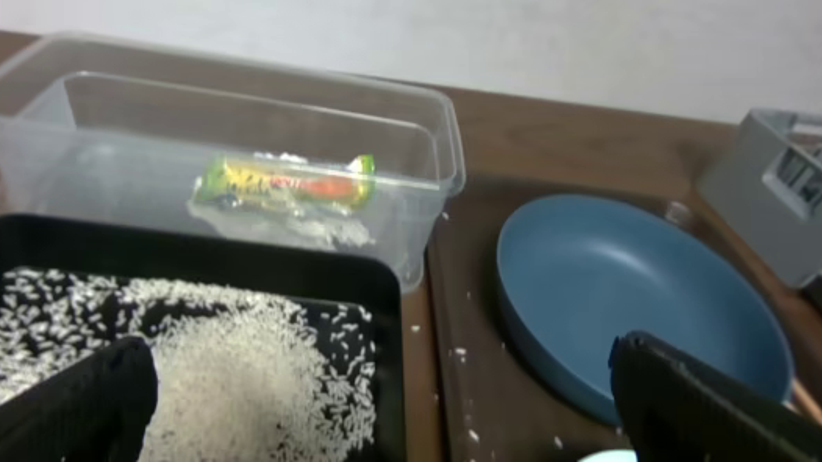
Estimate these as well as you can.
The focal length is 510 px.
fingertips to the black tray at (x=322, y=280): 10 inches
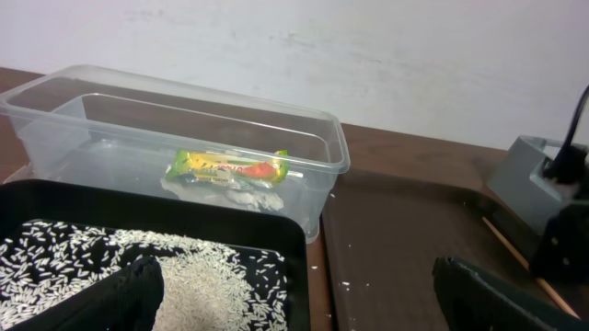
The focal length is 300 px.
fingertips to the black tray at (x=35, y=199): 12 inches
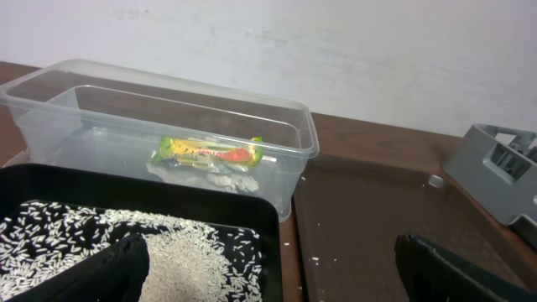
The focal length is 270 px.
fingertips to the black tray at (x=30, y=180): 12 inches
